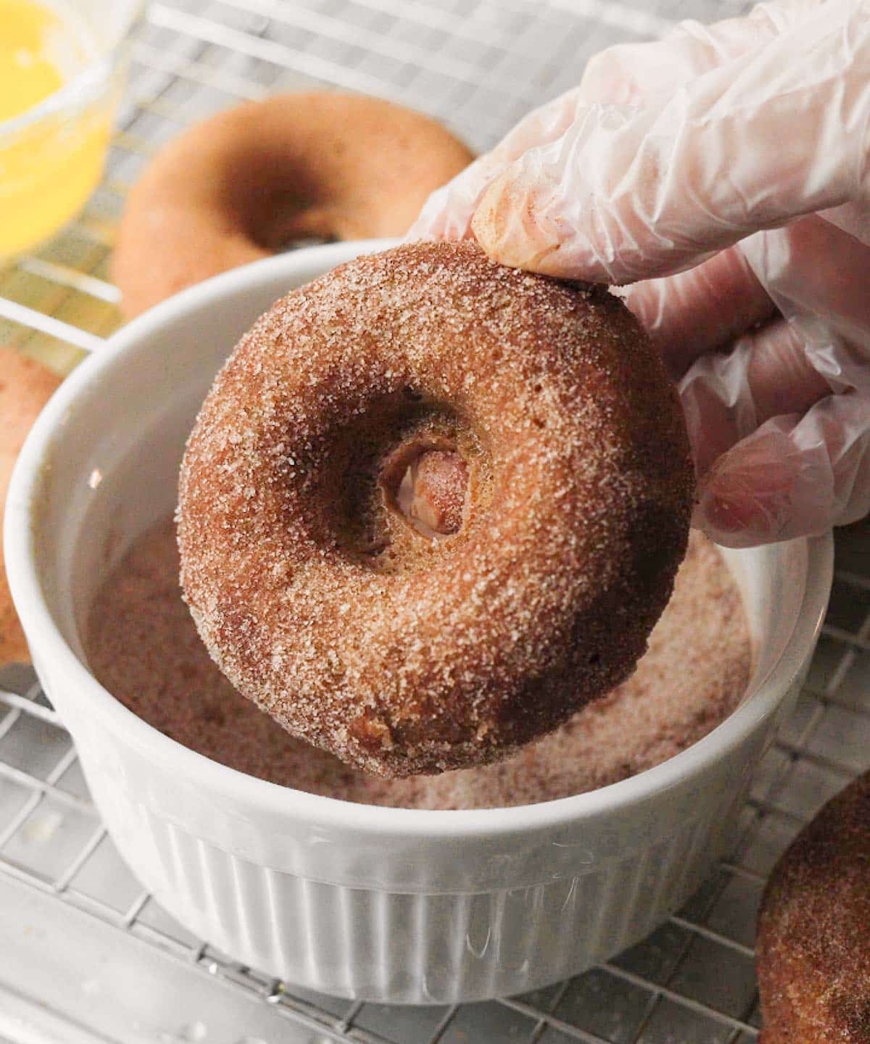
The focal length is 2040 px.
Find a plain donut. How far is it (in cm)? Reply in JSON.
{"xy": [275, 187], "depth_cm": 44.6}
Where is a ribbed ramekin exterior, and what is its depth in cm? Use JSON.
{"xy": [344, 851], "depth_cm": 30.3}
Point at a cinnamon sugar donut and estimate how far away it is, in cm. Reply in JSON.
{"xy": [483, 486], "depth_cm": 29.6}
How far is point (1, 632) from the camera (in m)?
0.38
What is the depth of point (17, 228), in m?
0.45
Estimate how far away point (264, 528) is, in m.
0.30
